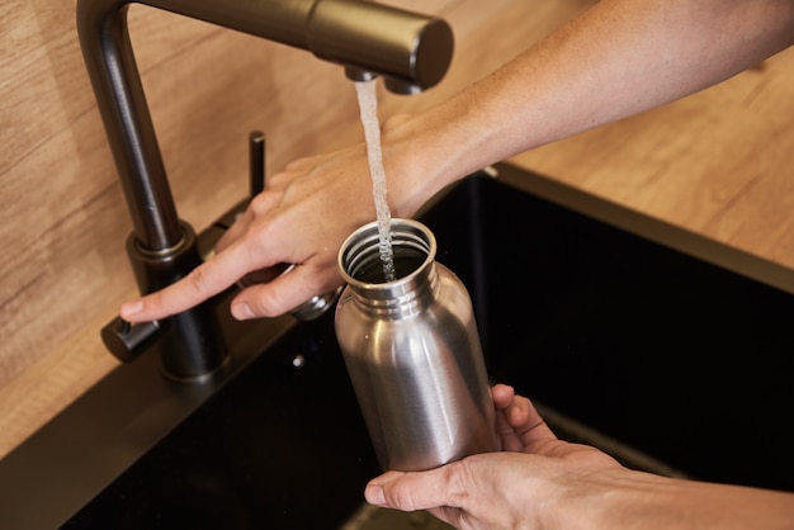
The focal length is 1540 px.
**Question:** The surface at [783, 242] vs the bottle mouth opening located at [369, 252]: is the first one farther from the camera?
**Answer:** yes

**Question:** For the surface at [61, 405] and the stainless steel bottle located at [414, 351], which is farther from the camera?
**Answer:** surface at [61, 405]

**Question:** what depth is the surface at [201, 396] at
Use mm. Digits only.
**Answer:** 946

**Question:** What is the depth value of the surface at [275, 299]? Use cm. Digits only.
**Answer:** 91.2

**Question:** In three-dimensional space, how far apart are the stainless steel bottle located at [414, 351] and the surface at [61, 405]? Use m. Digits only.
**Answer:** 0.281

